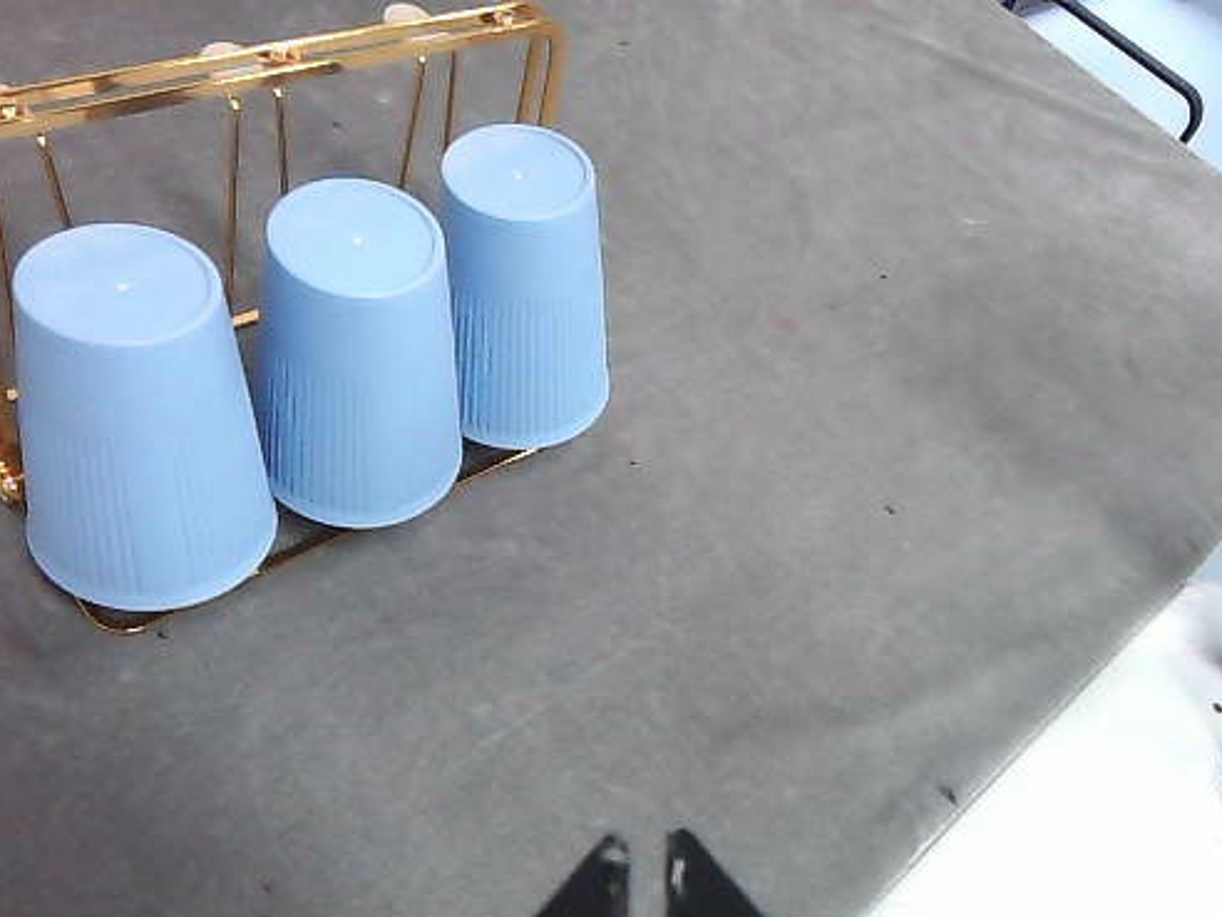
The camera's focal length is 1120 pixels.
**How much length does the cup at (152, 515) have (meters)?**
0.125 metres.

